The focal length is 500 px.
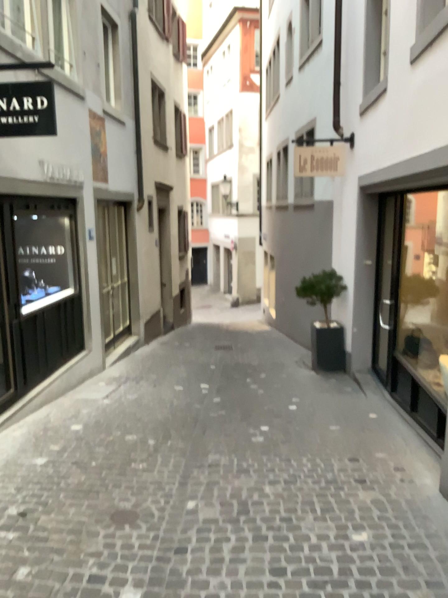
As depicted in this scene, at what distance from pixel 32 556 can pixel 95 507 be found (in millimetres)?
601

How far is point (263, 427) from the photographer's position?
190 inches

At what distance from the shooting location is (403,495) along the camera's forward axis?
333 cm

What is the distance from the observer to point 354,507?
3.19m

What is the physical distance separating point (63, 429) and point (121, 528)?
1921 mm

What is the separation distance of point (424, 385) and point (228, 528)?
2.41m

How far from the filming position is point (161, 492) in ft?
11.3

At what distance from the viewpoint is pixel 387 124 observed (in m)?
4.33

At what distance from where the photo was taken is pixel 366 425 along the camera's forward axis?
188 inches

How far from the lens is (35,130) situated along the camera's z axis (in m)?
3.77

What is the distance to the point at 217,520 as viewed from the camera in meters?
3.06

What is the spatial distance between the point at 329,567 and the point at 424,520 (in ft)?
2.58

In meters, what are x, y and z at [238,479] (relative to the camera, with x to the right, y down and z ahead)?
(0.10, 1.33, 3.68)

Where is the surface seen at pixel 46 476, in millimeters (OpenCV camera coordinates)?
(-1294, 1300, 3652)

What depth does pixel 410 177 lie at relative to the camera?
422 centimetres

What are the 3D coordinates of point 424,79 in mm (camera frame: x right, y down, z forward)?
(1458, -1589, 3674)
